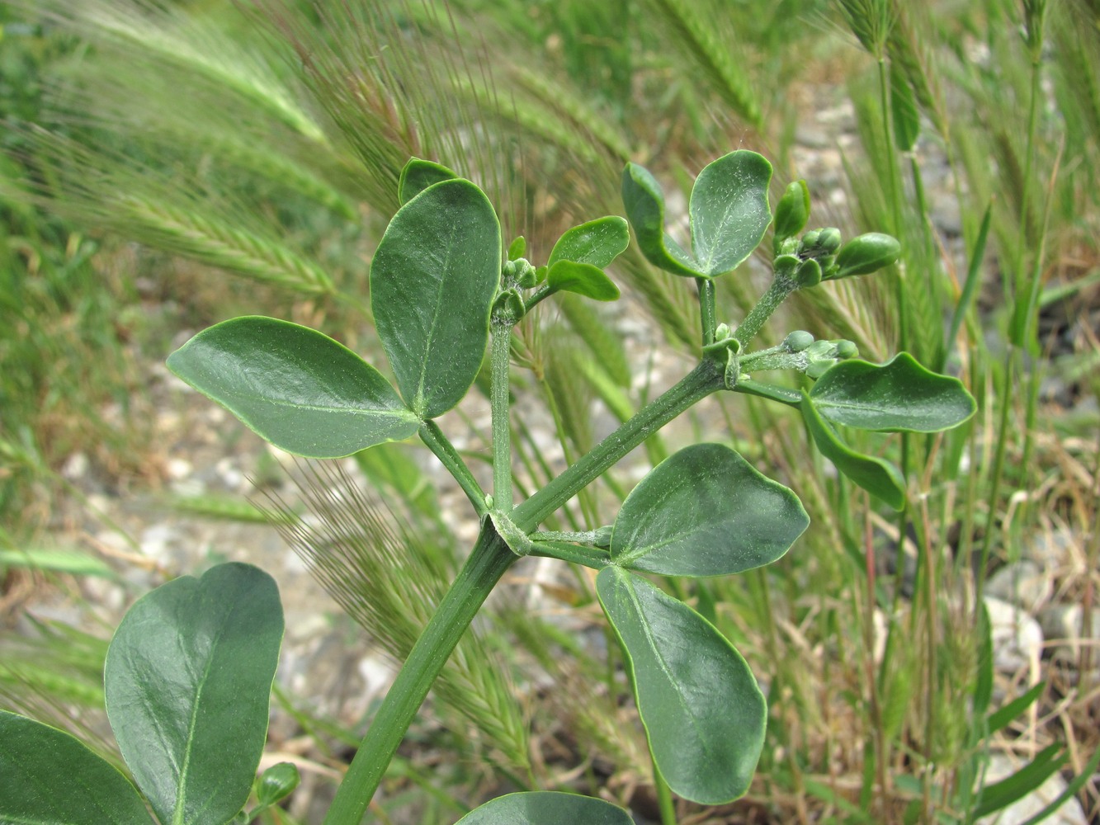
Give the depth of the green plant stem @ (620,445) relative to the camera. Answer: Approximately 6.7 inches.
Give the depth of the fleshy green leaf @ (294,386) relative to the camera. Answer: Approximately 6.8 inches.
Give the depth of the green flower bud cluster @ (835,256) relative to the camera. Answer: Approximately 6.8 inches.
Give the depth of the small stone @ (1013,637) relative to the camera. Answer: Approximately 19.0 inches.
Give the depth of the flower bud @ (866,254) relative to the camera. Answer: Approximately 6.7 inches.
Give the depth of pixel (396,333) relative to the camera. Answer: Approximately 7.0 inches.
